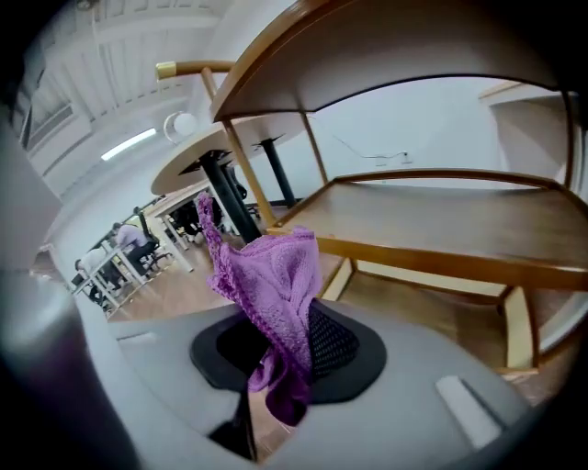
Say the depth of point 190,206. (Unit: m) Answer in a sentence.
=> Relative to the camera, point 190,206 sits at a depth of 2.043 m.
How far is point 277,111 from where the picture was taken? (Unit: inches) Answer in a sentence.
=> Point 277,111 is at a depth of 8.9 in.
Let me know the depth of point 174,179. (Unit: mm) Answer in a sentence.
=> From the viewpoint of this photo, point 174,179 is 517 mm away.
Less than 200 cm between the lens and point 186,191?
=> Yes
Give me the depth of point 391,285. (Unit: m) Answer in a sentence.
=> Relative to the camera, point 391,285 sits at a depth of 0.426 m.
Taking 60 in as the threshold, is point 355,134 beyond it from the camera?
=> No
